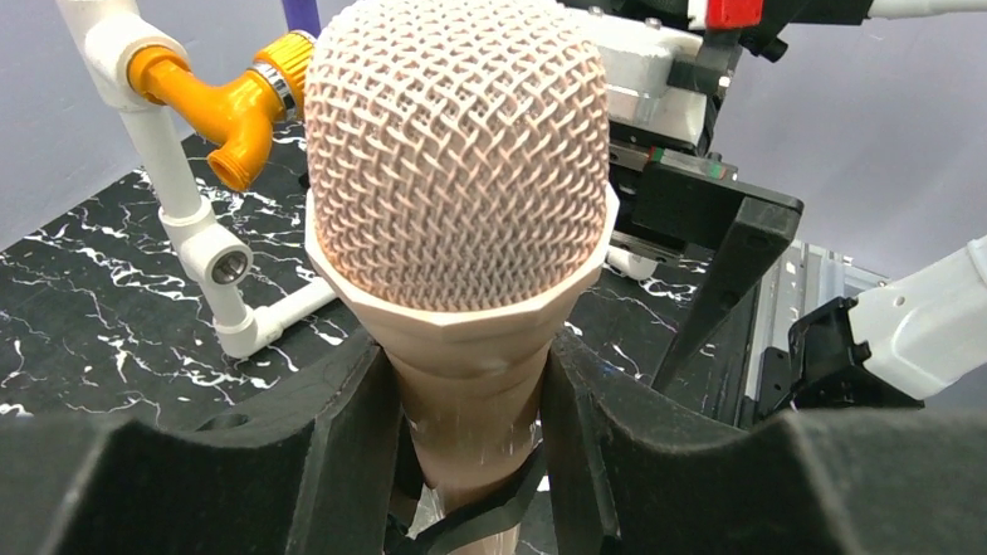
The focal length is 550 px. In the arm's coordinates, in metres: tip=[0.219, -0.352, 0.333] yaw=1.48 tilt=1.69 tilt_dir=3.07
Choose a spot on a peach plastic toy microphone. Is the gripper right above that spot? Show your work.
Peach plastic toy microphone: pixel (463, 201)
Spot straight below the gripper: below the image
Offset right in the image ≈ -0.006 m
Offset up in the image ≈ -0.041 m, after correcting for the viewing angle (in raw pixels, the point is above the landing spot)
Image right, in the arm's axes = (cos(yaw), sin(yaw)) = (cos(1.48), sin(1.48)) = (0.091, 0.996)
Image up, in the arm's axes = (-sin(yaw), cos(yaw)) = (-0.996, 0.091)
Move = offset right × image right + offset up × image up = -0.006 × (0.091, 0.996) + (-0.041) × (-0.996, 0.091) = (0.040, -0.010) m
Goal = tip + move = (0.219, -0.352) + (0.040, -0.010) = (0.259, -0.362) m
Length of the move = √(0.040² + (-0.010)²) = 0.041 m
Lined up (within 0.02 m)? 0.041 ≥ 0.02, so no
